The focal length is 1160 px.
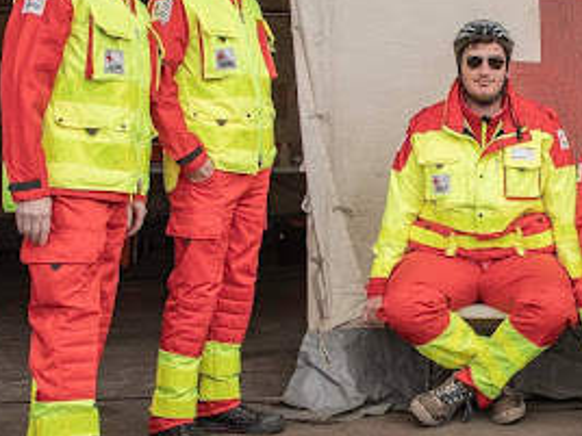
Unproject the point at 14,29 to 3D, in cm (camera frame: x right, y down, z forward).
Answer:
(-67, -46, 278)

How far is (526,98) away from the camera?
417 centimetres

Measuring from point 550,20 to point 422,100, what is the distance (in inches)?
23.2

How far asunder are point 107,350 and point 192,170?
189 centimetres

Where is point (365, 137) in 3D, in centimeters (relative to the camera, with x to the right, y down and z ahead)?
(27, -29, 420)

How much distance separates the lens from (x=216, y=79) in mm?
3413

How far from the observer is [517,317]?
3.61 m

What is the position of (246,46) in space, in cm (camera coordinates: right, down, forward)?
(-13, -52, 345)

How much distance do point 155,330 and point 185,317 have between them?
2.06 meters

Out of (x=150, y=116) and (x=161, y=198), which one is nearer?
(x=150, y=116)

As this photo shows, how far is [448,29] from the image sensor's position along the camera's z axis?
4.27 m

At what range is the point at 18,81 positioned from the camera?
2747 mm

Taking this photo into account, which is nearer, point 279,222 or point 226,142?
point 226,142

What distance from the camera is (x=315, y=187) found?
4133 millimetres

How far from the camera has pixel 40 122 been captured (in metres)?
2.77

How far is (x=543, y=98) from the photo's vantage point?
428 centimetres

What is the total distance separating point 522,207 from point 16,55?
175 centimetres

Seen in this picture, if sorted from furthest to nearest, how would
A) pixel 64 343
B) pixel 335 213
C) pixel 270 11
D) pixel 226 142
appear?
pixel 270 11
pixel 335 213
pixel 226 142
pixel 64 343

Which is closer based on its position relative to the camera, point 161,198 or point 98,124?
point 98,124

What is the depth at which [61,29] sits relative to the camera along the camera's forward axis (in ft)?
9.14

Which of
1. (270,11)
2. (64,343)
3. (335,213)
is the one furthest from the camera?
(270,11)

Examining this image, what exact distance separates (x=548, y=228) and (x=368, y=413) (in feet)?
2.78

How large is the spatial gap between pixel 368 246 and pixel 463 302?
21.8 inches
